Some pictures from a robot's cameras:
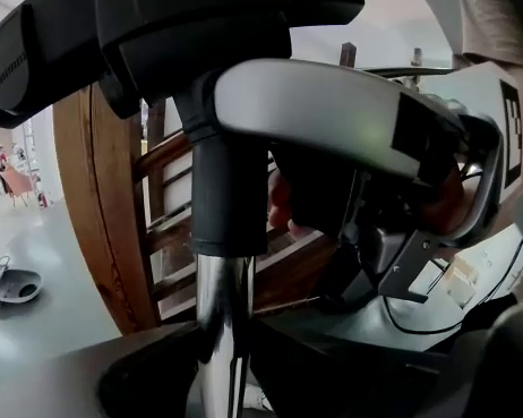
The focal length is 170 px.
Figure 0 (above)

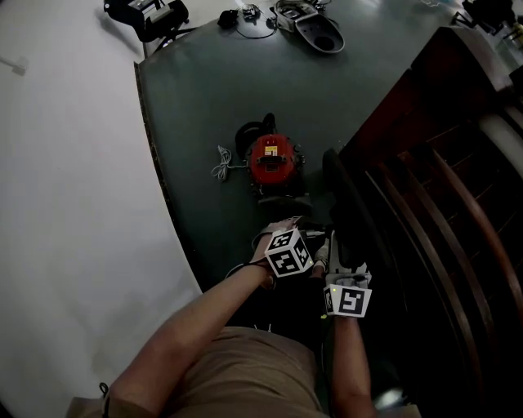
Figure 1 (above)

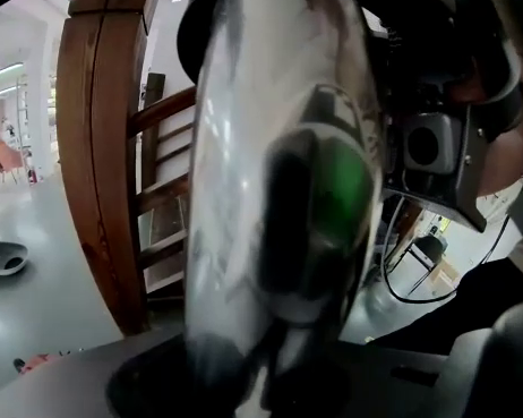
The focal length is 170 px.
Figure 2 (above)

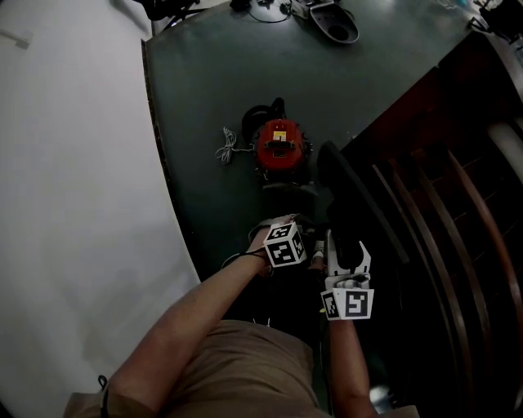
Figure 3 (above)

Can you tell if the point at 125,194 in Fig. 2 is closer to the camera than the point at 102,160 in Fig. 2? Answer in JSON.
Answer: {"estimate": false}
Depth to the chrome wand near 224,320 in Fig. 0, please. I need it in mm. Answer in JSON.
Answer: {"estimate_mm": 72}
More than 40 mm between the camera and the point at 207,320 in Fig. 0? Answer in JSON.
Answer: {"estimate": true}
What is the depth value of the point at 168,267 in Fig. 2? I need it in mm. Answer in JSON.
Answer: {"estimate_mm": 808}
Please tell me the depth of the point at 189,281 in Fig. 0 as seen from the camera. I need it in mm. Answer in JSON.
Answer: {"estimate_mm": 516}
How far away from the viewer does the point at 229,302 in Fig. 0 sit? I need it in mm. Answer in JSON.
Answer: {"estimate_mm": 73}
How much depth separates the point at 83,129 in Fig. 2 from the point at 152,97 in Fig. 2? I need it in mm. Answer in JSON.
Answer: {"estimate_mm": 1014}
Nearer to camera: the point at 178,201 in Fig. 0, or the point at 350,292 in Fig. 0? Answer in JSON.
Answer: {"estimate": "point at 350,292 in Fig. 0"}
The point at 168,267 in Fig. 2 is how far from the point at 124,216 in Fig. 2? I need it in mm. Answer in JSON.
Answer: {"estimate_mm": 587}
